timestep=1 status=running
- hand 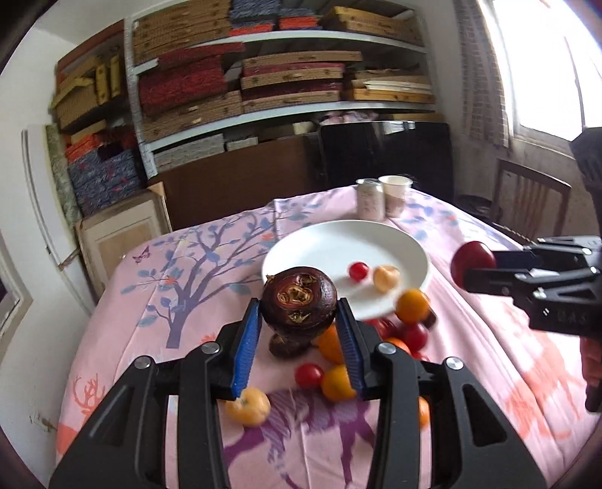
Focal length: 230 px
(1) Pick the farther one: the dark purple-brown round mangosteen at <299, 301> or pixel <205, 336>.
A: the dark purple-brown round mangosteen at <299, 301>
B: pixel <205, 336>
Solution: B
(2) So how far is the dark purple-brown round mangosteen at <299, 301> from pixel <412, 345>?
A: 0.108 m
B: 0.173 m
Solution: B
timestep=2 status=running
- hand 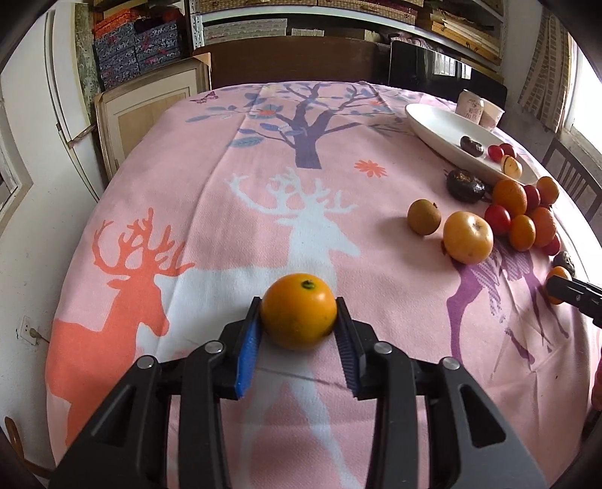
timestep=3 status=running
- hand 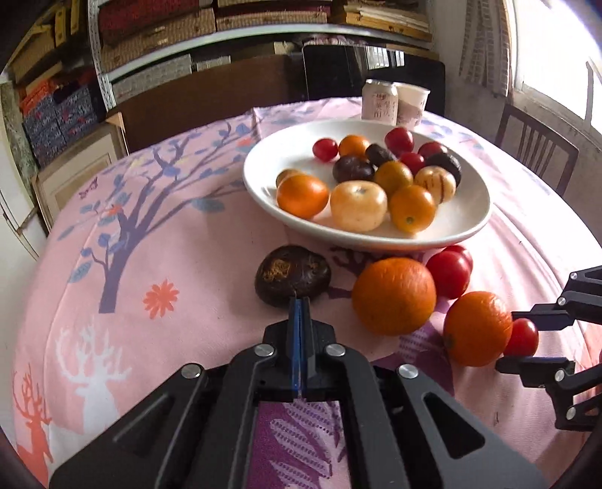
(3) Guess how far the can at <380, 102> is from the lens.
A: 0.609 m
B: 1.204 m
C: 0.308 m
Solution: C
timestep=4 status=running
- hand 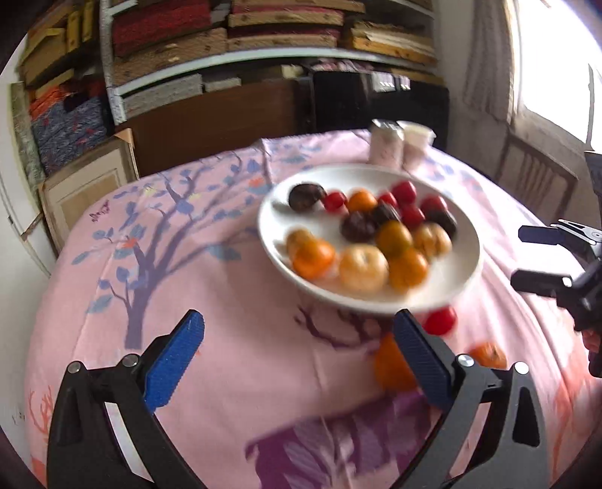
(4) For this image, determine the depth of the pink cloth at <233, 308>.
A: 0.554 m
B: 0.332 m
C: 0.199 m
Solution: C
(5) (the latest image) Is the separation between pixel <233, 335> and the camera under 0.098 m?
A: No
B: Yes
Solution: A
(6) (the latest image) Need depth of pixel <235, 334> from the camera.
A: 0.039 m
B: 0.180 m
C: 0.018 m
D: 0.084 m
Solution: B
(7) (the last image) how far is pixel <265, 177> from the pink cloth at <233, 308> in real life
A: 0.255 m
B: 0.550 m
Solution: A
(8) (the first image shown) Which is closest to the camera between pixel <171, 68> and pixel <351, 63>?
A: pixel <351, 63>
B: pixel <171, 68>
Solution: B
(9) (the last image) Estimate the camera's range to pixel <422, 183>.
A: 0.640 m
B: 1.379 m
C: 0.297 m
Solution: C
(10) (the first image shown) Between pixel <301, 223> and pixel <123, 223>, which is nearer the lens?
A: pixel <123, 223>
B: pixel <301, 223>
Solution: B
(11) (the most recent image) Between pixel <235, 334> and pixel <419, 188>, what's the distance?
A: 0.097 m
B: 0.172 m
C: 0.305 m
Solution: C
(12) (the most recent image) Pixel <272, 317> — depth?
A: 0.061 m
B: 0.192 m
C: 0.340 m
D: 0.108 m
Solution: B
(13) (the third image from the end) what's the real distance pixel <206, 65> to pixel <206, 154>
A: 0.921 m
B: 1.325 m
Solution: A
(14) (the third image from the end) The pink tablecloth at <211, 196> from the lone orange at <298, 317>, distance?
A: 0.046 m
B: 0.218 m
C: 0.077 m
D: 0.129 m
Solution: D
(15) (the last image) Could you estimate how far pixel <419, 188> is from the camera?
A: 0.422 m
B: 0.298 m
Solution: B
